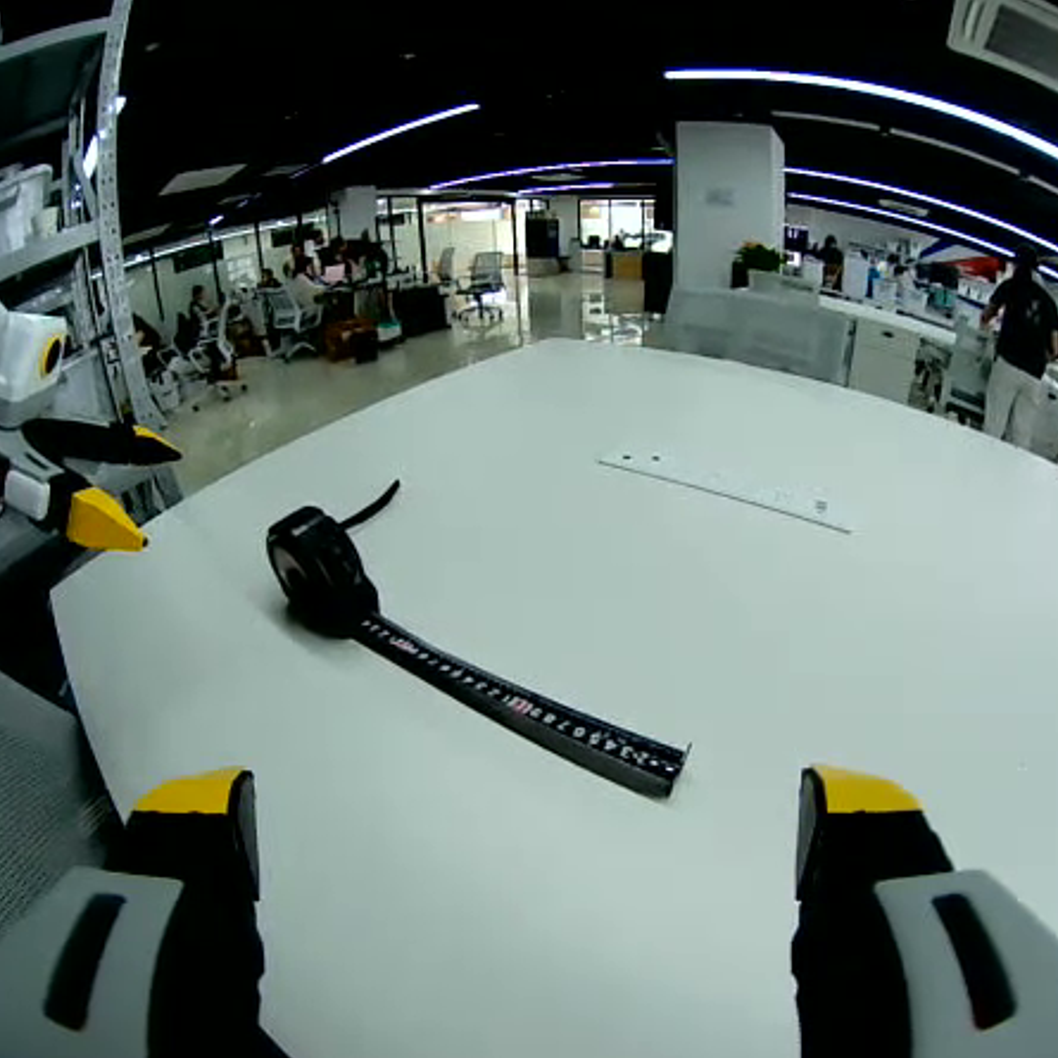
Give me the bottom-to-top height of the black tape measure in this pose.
I'd say 80 mm.
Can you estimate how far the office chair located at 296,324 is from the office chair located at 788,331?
Looks like 4958 mm.
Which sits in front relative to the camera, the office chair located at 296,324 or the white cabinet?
The white cabinet is in front.
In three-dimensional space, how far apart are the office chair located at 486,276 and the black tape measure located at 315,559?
Around 5930 mm.
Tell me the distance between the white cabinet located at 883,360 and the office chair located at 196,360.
Best guess: 5483 mm.
